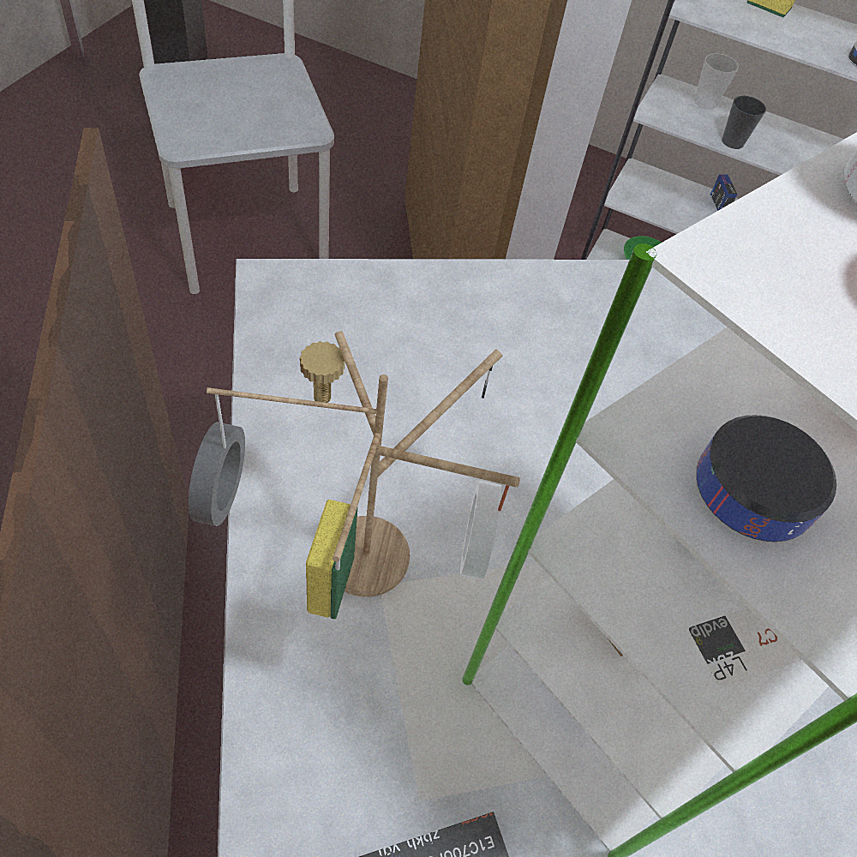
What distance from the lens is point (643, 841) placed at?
32.27 inches

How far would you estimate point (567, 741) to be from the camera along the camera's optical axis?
3.212 feet

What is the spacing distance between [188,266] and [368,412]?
166.3 cm

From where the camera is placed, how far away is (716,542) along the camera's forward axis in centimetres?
55.8

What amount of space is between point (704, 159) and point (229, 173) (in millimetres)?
1601

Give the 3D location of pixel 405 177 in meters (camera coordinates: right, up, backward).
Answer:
(-0.076, 0.838, -2.816)

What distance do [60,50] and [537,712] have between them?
3010mm

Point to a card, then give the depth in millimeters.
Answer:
(740, 647), 700 millimeters

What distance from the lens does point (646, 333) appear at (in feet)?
4.555

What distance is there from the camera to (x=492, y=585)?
1.091 m

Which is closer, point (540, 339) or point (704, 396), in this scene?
point (704, 396)

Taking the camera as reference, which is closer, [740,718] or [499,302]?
[740,718]

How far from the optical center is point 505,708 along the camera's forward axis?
3.262 ft

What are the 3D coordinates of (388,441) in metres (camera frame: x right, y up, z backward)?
(-0.057, -0.019, -1.207)

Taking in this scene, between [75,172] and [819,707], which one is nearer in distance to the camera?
[819,707]

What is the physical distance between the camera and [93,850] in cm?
104.7

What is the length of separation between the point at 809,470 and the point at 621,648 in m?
0.222

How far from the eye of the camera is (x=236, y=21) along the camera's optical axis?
10.702 ft
